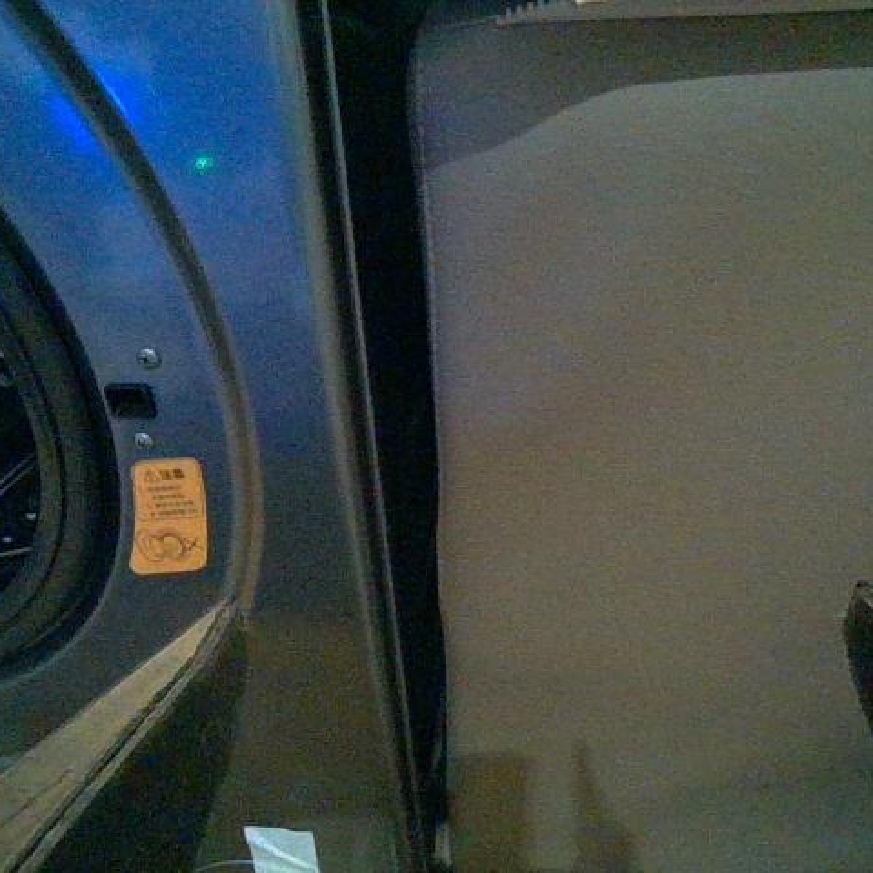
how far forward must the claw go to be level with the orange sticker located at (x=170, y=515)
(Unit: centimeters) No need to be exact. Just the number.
18
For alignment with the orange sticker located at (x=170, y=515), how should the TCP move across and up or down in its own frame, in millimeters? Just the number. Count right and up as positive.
-140, -115
